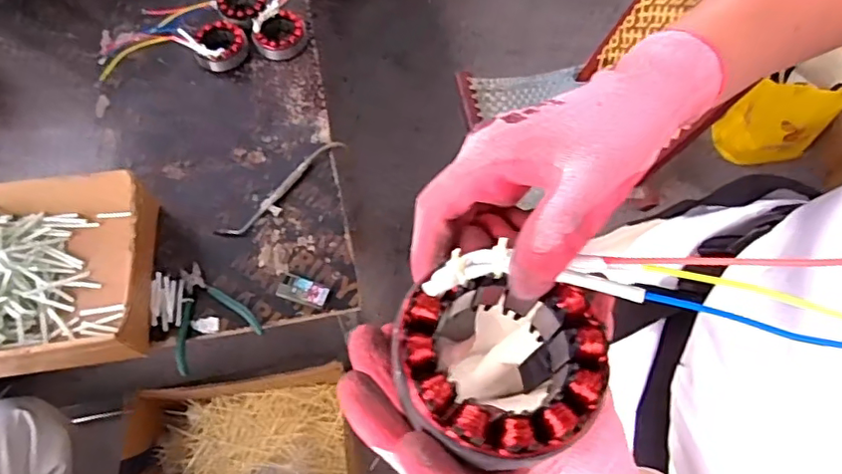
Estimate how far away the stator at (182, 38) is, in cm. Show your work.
Edge pixels: (108, 61), (247, 49)
Real size across the line of sight: about 23.6 cm
Size in pixels = sqrt((247 - 108)^2 + (61 - 49)^2) = 140 px
Focal length: about 560 px
Depth = focal length * real size / size in pixels = 560 * 23.6 / 140 = 94.4 cm
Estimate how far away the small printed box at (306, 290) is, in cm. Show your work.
Edge pixels: (278, 284), (327, 299)
Real size across the line of sight: about 7.0 cm
Size in pixels = sqrt((327 - 278)^2 + (299 - 284)^2) = 51 px
Depth = focal length * real size / size in pixels = 560 * 7.0 / 51 = 76.9 cm
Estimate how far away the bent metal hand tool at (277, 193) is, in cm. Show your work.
Edge pixels: (230, 235), (343, 143)
Real size across the line of sight: about 22.1 cm
Size in pixels = sqrt((343 - 230)^2 + (235 - 143)^2) = 146 px
Depth = focal length * real size / size in pixels = 560 * 22.1 / 146 = 84.8 cm
